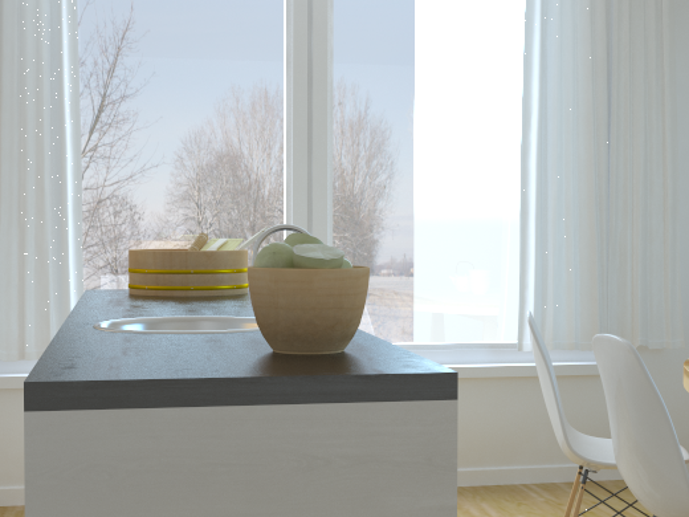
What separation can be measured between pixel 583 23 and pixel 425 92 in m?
0.77

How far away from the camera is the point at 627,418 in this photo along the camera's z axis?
9.22 feet

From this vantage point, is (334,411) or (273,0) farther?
(273,0)

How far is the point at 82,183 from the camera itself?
501 centimetres

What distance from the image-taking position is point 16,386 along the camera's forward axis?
15.9ft

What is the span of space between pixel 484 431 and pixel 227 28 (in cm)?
212

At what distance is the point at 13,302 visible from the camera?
15.7 feet

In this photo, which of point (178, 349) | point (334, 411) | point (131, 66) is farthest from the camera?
point (131, 66)

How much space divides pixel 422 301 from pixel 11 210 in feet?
5.96

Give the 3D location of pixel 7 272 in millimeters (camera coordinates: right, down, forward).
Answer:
(-1359, 57, 4762)

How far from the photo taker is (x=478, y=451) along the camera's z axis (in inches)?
207

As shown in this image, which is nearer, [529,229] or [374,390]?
[374,390]

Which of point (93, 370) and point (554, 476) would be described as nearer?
point (93, 370)

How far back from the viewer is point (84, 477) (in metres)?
1.59

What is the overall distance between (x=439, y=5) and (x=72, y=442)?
4021 mm

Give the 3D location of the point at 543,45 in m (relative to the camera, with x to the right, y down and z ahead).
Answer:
(0.89, -0.95, 5.24)

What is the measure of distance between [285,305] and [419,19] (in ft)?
11.8

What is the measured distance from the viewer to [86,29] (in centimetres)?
500

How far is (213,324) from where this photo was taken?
8.76 ft

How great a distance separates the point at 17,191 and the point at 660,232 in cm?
282

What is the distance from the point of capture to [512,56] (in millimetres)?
5344

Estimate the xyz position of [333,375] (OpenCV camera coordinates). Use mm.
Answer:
(-16, 165, 1647)

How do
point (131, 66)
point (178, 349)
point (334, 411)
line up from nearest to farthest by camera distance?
point (334, 411) → point (178, 349) → point (131, 66)
